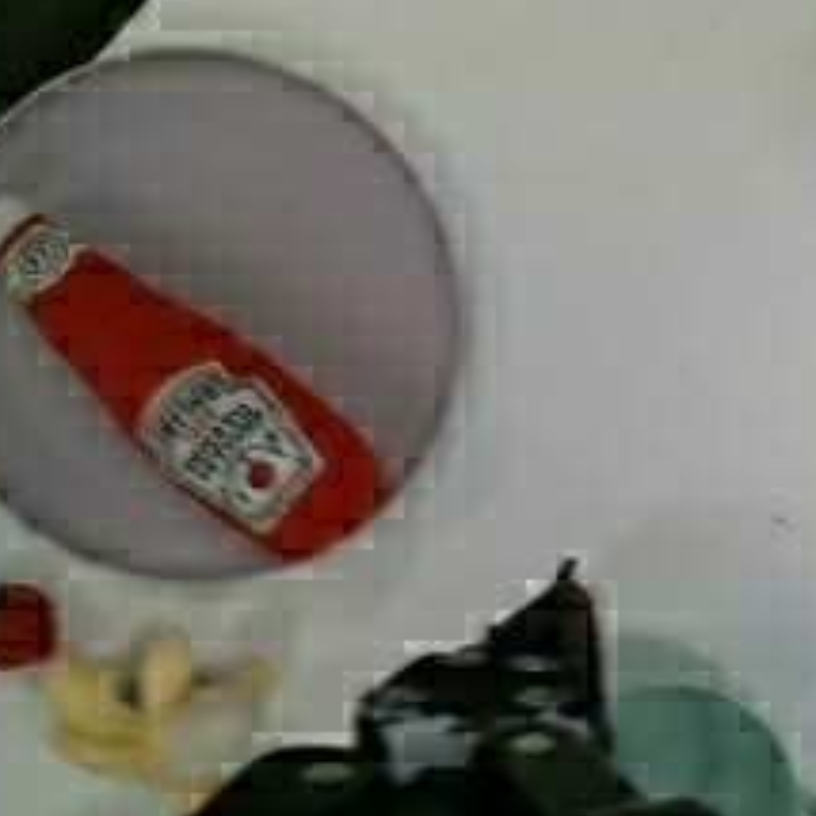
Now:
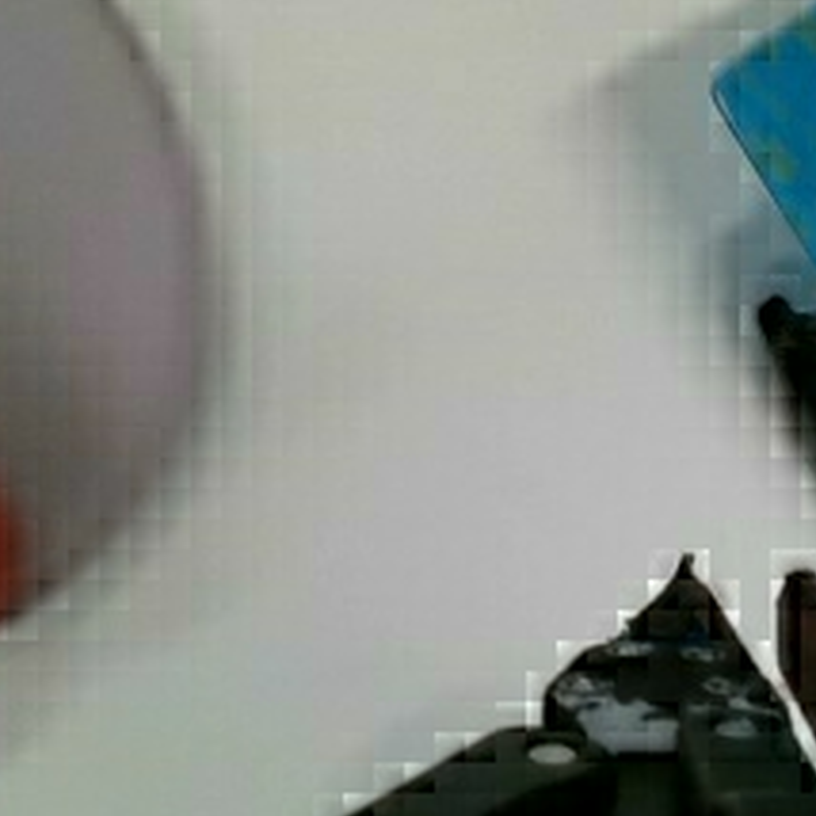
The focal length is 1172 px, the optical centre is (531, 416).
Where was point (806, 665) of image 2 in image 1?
on the gripper
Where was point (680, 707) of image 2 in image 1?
on the gripper
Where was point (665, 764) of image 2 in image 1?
on the gripper
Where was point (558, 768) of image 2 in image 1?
on the gripper
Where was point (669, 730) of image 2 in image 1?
on the gripper
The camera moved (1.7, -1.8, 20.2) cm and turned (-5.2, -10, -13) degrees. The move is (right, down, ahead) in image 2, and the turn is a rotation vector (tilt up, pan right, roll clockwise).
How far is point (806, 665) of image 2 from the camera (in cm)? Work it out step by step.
Same point in image 1: it moves with the camera, so can't triangulate
Depth ~ 14.9 cm
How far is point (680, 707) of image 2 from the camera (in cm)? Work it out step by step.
Same point in image 1: it moves with the camera, so can't triangulate
Depth ~ 11.9 cm
